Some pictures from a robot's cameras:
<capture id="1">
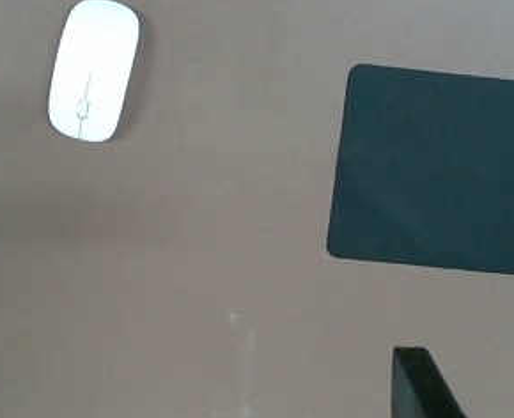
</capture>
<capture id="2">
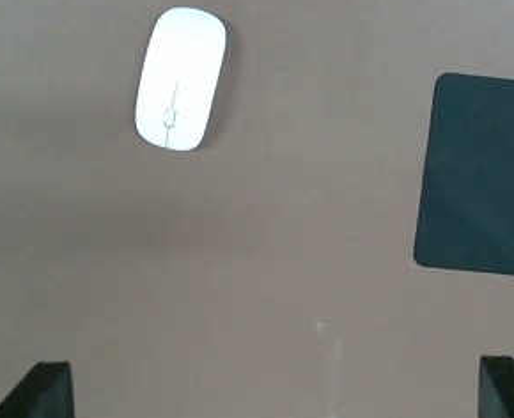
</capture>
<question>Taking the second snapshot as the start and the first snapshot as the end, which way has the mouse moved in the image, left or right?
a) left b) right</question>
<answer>a</answer>
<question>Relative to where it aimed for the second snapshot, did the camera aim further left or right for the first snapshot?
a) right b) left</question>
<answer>a</answer>
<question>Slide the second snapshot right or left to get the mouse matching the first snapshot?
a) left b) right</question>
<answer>a</answer>
